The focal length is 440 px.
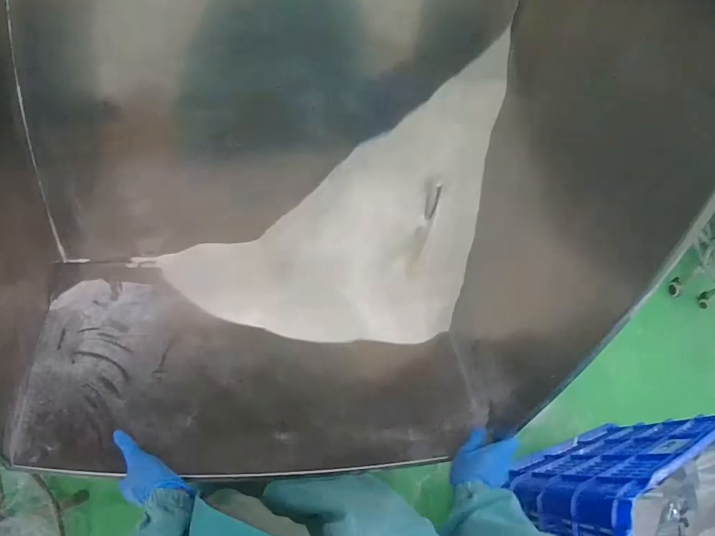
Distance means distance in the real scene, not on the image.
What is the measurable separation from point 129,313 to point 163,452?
10.07 inches

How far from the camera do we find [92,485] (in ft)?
2.072

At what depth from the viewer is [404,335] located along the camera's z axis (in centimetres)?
73.2

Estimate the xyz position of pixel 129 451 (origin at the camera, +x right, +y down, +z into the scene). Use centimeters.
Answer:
(-30.1, 23.6, 48.3)

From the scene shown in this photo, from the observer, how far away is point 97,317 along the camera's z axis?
0.624 meters

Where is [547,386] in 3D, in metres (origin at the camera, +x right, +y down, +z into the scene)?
(0.256, 0.154, 0.533)

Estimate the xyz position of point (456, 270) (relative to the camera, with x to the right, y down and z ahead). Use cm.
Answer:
(16.2, 0.2, 70.7)

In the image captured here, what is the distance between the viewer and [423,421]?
2.019 feet

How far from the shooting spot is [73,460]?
1.486ft

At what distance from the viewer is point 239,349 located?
65.0cm

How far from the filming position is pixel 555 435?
1.051 metres

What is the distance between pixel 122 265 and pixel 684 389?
1.768m

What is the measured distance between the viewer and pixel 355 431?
0.586m

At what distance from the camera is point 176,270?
2.427ft
